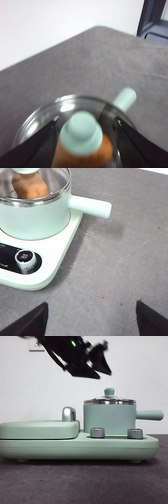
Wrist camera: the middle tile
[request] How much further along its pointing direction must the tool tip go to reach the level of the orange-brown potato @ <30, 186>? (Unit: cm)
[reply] 26.6 cm forward.
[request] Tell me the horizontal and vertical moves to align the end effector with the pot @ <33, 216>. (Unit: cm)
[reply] Move 9.9 cm to the left and 2.7 cm up to align with the pot @ <33, 216>.
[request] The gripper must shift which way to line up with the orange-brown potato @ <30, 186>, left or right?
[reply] From what I can see, left.
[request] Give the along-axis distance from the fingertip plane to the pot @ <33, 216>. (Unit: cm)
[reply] That'd be 23.0 cm.
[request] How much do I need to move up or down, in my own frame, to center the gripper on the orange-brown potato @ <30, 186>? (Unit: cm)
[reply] The orange-brown potato @ <30, 186> is 7.5 cm up.
